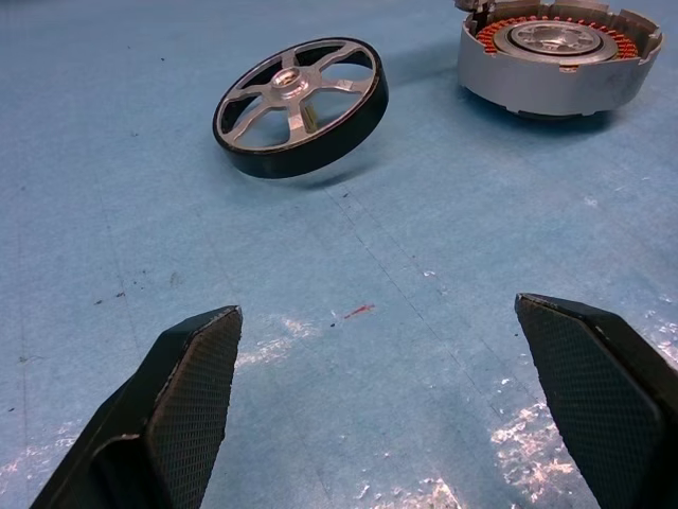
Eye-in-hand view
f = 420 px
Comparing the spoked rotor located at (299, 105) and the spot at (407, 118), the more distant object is the spot at (407, 118).
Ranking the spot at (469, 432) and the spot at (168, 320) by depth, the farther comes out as the spot at (168, 320).
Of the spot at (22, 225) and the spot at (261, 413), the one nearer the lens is the spot at (261, 413).
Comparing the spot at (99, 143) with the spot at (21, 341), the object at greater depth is the spot at (99, 143).
